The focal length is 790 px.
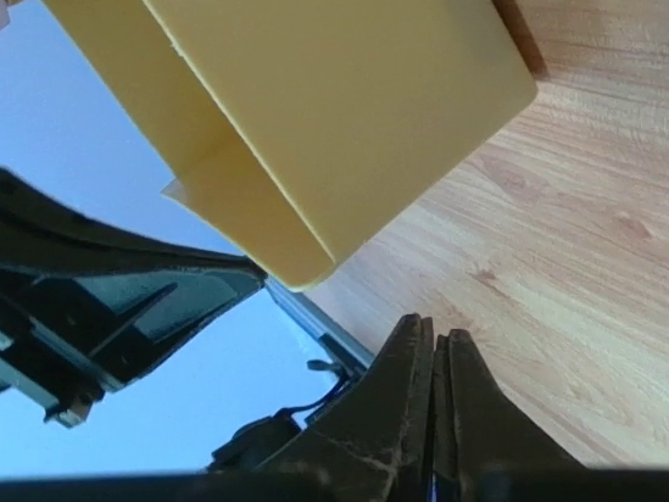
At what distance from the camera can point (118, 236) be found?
35.4 centimetres

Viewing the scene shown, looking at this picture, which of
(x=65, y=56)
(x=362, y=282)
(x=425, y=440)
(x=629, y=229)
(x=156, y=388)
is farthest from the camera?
(x=156, y=388)

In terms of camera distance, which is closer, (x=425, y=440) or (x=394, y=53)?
(x=425, y=440)

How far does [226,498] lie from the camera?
3.4 cm

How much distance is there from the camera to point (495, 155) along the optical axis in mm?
212

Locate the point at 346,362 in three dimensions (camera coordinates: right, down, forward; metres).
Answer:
(0.014, 0.102, 0.727)

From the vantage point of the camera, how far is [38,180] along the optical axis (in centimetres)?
83.1

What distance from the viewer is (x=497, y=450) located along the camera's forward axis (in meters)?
0.08

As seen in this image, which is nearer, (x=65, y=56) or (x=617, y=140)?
(x=617, y=140)

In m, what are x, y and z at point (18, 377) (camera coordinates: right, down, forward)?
(-0.129, 0.052, 0.347)

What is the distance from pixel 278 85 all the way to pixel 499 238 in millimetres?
125

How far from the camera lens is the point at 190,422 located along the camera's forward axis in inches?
38.51

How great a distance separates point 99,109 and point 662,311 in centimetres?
72.9

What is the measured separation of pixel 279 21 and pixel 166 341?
9.67 inches

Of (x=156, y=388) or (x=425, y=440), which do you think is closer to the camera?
(x=425, y=440)

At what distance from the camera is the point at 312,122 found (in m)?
0.14

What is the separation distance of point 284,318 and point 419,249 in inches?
26.98

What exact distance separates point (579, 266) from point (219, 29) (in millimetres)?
121

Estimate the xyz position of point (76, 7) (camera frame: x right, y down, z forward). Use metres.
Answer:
(-0.091, -0.087, 0.294)

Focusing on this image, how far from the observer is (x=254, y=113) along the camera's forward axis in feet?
0.46

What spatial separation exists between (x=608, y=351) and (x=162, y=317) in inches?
7.91

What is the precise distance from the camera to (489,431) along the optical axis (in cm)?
8.7

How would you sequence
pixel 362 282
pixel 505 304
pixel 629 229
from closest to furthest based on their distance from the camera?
pixel 629 229 → pixel 505 304 → pixel 362 282
